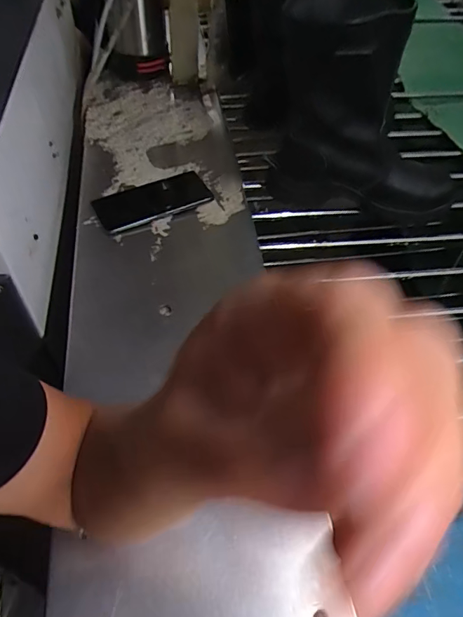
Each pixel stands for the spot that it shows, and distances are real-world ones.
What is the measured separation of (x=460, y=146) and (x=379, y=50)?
449 mm

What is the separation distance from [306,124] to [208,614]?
0.556m

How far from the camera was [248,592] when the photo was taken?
354 millimetres

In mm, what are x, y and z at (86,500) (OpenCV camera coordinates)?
(-95, 127, 295)

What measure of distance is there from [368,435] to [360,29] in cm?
52.6

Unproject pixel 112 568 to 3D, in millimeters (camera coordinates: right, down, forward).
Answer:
(-97, 211, 364)

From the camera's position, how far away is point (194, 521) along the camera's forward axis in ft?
1.269

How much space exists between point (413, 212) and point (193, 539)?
0.552m

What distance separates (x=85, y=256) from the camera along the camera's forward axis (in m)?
0.588

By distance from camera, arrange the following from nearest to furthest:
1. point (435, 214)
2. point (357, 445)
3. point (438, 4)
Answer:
point (357, 445) < point (435, 214) < point (438, 4)

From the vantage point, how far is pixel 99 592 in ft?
1.161

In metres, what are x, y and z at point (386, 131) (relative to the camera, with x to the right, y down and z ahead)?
(0.287, -0.329, 0.831)

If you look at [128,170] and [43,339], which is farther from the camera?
[128,170]

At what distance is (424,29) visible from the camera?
1092mm

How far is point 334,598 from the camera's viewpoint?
35.5 centimetres

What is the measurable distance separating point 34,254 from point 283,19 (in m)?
0.495

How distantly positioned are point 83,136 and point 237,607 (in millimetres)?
737

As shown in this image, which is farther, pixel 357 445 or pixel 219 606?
pixel 219 606

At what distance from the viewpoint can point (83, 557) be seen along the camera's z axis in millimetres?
367

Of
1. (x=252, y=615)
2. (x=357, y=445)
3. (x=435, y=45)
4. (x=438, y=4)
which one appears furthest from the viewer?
(x=438, y=4)

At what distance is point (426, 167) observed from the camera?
0.721m

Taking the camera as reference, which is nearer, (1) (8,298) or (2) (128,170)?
(1) (8,298)

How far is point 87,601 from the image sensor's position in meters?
0.349
